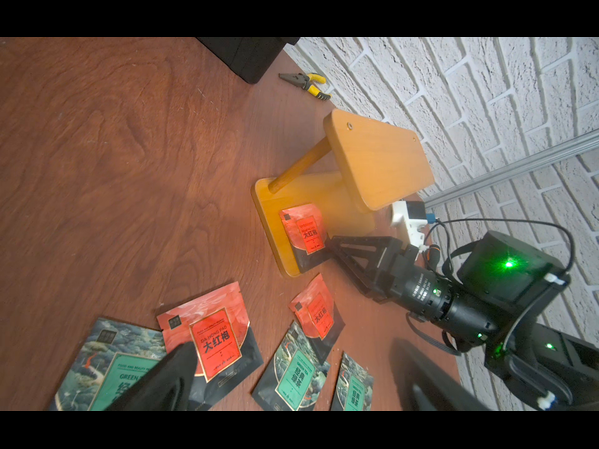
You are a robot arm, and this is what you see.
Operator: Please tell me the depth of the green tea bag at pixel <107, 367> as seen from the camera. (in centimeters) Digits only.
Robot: 15.4
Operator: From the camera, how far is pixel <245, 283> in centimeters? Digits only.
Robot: 24.8
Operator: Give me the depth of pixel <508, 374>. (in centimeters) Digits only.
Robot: 23.3
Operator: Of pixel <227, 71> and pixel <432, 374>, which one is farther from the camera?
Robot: pixel <227, 71>
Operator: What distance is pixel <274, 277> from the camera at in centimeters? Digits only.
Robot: 27.7
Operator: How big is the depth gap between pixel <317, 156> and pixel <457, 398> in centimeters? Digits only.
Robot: 17.6
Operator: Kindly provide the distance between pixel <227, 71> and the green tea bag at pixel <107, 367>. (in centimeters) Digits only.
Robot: 37.4
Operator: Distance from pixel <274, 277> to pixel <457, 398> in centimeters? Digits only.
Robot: 22.9
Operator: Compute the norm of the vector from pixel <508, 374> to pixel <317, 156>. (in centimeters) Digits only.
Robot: 31.2
